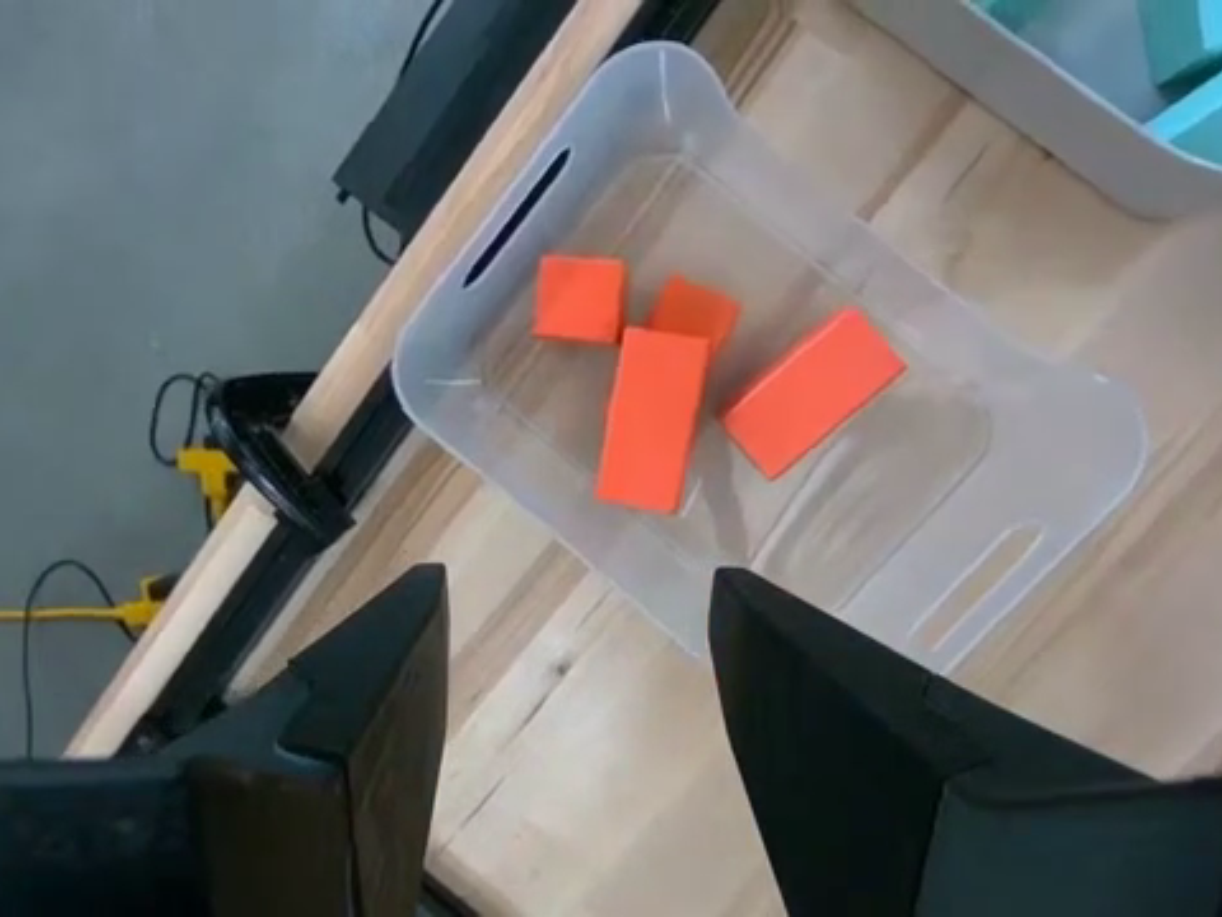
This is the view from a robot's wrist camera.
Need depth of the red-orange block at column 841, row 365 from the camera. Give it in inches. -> 11.2 inches
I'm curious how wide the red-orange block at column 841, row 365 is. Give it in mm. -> 31 millimetres
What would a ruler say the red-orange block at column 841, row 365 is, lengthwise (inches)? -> 2.4 inches
